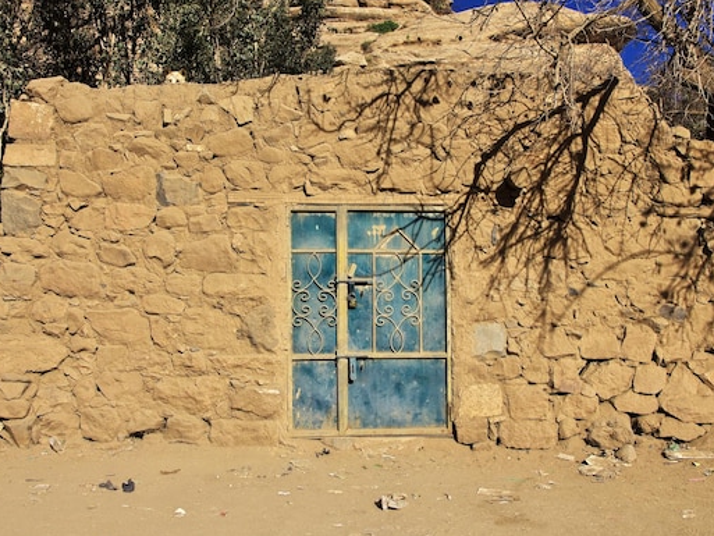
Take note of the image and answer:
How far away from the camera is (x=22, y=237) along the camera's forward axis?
4818 millimetres

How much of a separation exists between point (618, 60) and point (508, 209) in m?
1.40

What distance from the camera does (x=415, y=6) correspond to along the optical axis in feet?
71.6

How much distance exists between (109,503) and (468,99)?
3.20 m

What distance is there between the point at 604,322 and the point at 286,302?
2023 millimetres

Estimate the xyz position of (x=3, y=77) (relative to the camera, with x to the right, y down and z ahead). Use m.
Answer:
(-4.25, -2.29, 9.30)

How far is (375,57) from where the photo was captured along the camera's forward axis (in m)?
14.1

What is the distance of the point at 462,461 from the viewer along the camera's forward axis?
4.74m

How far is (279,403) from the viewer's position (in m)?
4.79

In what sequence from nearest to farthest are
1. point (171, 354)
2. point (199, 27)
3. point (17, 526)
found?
point (17, 526) → point (171, 354) → point (199, 27)

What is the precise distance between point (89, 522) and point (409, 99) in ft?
10.1

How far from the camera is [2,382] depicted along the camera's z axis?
4.71 meters

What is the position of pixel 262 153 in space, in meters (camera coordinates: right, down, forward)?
(-0.60, -0.72, 4.92)

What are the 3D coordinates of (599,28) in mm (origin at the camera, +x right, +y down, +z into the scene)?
(1690, -1671, 5439)

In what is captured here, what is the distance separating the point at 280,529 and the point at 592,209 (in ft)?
9.22

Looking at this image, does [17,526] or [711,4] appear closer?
[17,526]

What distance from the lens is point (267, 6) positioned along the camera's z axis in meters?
10.7

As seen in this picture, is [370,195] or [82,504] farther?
[370,195]

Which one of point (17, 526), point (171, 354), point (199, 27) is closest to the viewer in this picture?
point (17, 526)

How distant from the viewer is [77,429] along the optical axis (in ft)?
15.6

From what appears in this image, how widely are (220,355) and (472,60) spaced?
2.77 meters

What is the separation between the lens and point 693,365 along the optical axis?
4.97m

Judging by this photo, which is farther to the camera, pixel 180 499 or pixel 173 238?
pixel 173 238
